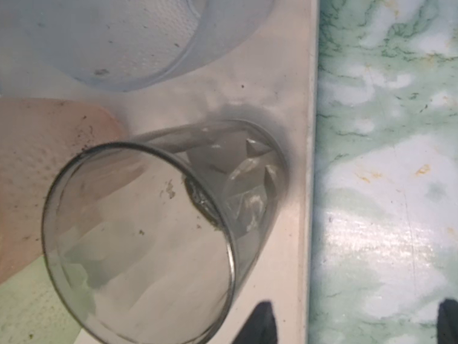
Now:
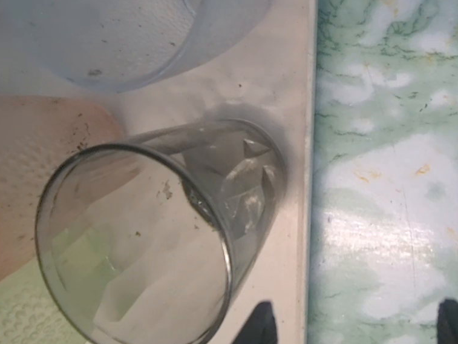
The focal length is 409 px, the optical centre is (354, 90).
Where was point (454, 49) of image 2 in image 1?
[453, 50]
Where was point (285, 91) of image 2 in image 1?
[287, 91]
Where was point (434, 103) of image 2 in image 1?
[434, 104]
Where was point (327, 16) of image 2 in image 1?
[328, 17]
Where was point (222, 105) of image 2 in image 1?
[224, 105]
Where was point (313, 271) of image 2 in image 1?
[314, 271]
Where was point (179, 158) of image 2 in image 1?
[184, 156]
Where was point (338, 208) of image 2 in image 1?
[339, 207]
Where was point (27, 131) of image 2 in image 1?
[33, 130]
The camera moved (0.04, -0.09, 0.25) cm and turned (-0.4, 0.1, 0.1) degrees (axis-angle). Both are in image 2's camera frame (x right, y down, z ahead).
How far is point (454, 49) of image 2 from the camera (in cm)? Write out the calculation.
Same point in image 1: (453, 50)
Lens distortion: small
Without the rotation = (453, 50) rotated by (0.4, -0.1, -0.1) degrees = (452, 47)
Disparity in x = 452 - 454 = -2 px, too small to triangulate
Estimated depth ≈ 18.5 cm
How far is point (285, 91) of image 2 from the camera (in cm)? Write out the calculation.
Same point in image 1: (287, 91)
Lens distortion: small
Without the rotation = (287, 91) rotated by (0.4, -0.1, -0.1) degrees = (286, 88)
Disparity in y = 88 - 91 = -3 px, too small to triangulate
Estimated depth ≈ 19.8 cm
